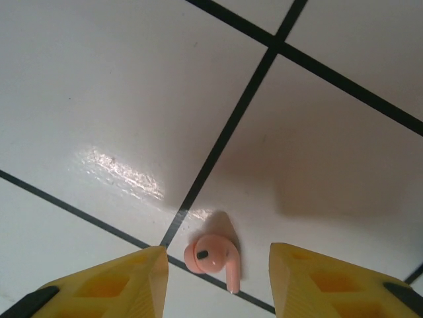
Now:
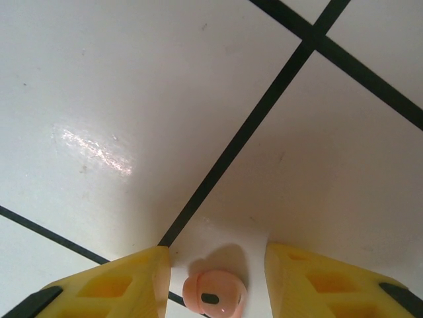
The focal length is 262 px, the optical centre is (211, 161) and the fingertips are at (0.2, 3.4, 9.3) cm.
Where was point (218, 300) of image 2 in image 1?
[209, 254]
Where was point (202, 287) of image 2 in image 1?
[197, 249]
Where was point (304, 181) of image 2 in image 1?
[282, 158]
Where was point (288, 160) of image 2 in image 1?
[268, 142]
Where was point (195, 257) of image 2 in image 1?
[194, 228]
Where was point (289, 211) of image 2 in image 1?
[271, 184]
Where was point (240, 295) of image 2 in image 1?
[228, 250]
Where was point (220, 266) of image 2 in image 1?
[212, 231]
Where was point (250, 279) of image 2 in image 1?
[241, 242]
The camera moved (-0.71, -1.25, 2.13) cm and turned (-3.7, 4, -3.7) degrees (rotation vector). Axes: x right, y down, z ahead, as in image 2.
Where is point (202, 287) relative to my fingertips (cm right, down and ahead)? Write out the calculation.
Same point in image 1: (197, 249)
Lens distortion: small
Without the rotation = (197, 249) rotated by (3.7, -4, 3.7) degrees = (174, 229)
Disparity in y = 229 - 287 = -58 px
Pixels from centre = 229 - 161 = 68 px
Depth = (focal length · move down - pixels from centre · move ahead) / disparity = (262 · (-1.25) - 68 · 2.13) / (-58) = (-327.5 - 144.84) / (-58) = -472.34 / (-58) = 8.1 cm
Right of the camera = (x - centre x) · depth / focal length = (202 - 211) · 8.1 / 262 = -0.3 cm
Down from the camera = (y - centre y) · depth / focal length = (287 - 161) · 8.1 / 262 = 3.9 cm
From the fingertips = (right, down, depth) - fingertips = (-0.3, 3.9, 8.1) - (0.2, 3.4, 9.3) = (-0.5, 0.5, -1.2) cm
If I closed now, would that point be between the fingertips? yes
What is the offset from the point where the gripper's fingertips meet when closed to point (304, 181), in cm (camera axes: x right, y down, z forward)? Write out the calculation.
Same point in image 1: (282, 158)
Lens distortion: small
Without the rotation = (282, 158) rotated by (3.7, -4, 3.7) degrees = (263, 145)
Disparity in x = 263 - 304 = -41 px
Pixels from centre = 263 - 211 = 52 px
Depth = (focal length · move right - pixels from centre · move ahead) / disparity = (262 · (-0.71) - 52 · 2.13) / (-41) = (-186.02 - 110.76) / (-41) = -296.78 / (-41) = 7.2 cm
Right of the camera = (x - centre x) · depth / focal length = (304 - 211) · 7.2 / 262 = 2.6 cm
Down from the camera = (y - centre y) · depth / focal length = (181 - 161) · 7.2 / 262 = 0.5 cm
From the fingertips = (right, down, depth) - fingertips = (2.6, 0.5, 7.2) - (0.2, 3.4, 9.3) = (2.4, -2.9, -2.1) cm
If I closed now, would that point be between the fingertips? no
